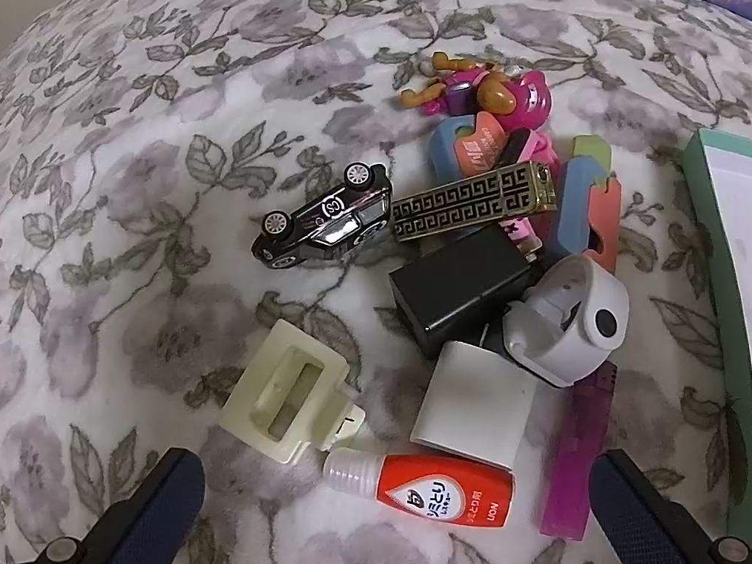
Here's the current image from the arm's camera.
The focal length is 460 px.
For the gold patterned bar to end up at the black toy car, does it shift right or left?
Left.
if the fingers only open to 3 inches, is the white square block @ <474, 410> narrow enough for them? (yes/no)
Yes.
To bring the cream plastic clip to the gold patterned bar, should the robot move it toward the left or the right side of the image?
Right.
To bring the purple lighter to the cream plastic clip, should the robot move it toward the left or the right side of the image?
Left.
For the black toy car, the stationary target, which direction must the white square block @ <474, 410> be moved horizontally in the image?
Left.
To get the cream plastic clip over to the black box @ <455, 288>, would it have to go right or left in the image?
Right.
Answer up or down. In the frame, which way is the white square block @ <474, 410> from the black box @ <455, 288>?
Down.
